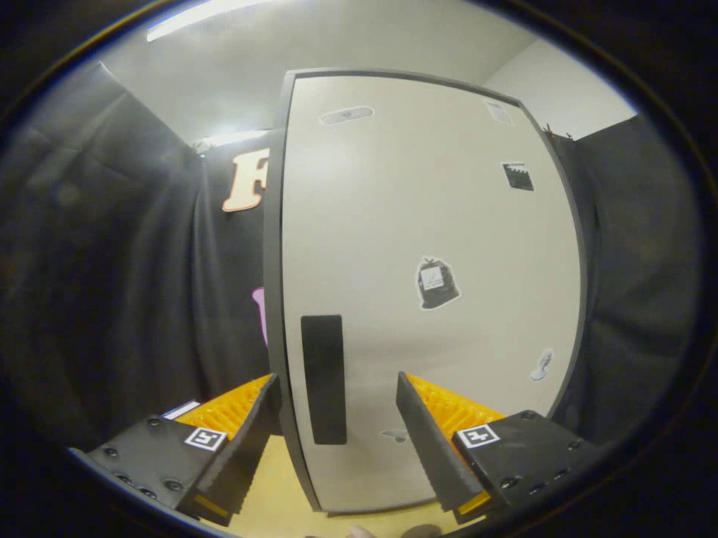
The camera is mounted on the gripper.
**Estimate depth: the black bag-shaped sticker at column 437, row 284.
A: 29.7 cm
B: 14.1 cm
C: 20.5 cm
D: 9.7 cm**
C

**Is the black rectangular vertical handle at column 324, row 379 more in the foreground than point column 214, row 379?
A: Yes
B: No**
A

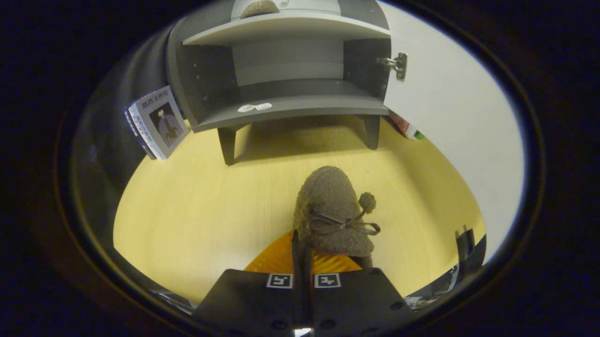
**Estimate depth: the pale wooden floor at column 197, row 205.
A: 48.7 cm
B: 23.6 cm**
B

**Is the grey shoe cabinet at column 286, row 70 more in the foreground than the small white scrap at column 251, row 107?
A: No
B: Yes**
A

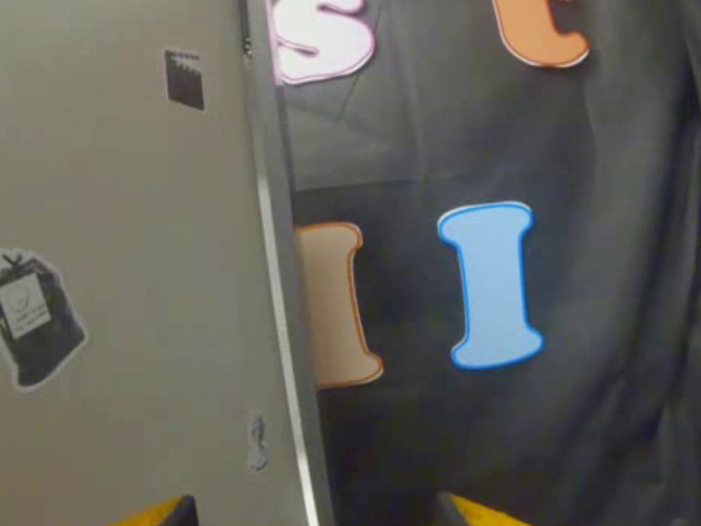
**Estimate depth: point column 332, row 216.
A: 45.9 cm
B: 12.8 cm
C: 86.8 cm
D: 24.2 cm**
C

